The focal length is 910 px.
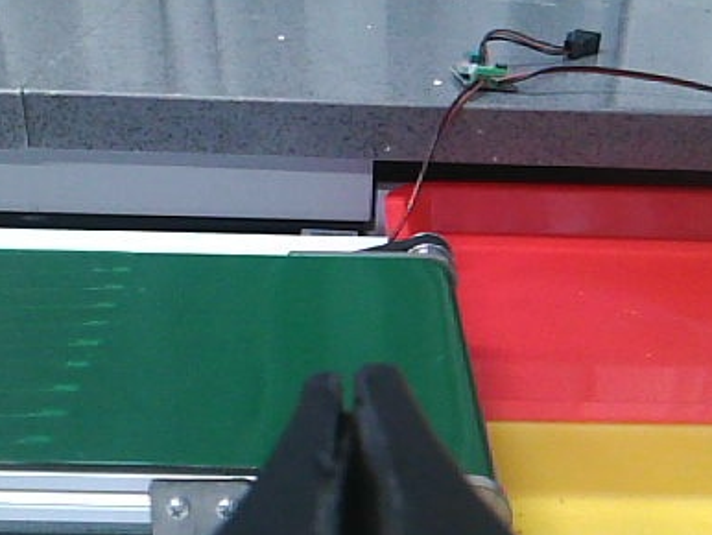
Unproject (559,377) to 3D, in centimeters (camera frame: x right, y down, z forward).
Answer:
(10.2, 5.4, 46.4)

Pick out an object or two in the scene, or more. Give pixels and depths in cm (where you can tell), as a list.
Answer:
- red tray (681, 307): 53.1 cm
- small board (482, 72): 57.8 cm
- counter (130, 13)

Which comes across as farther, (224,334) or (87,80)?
(87,80)

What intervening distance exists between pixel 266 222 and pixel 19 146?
16.5 cm

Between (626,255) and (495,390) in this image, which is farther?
(626,255)

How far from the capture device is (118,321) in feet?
1.220

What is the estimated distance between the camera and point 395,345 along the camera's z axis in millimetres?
364

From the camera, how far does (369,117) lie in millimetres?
559

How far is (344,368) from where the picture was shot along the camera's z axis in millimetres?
349

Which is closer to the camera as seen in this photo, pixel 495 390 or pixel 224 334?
pixel 224 334

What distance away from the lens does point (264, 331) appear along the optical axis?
37.0 centimetres

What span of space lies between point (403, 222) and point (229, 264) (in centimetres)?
17.0

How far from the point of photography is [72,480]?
29.5 cm

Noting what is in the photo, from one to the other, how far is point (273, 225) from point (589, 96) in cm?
22.4

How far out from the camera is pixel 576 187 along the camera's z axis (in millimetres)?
594

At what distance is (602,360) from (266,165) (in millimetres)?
242

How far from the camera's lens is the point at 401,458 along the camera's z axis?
91 mm

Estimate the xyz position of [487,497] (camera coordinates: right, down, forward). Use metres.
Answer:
(0.041, 0.071, 0.292)
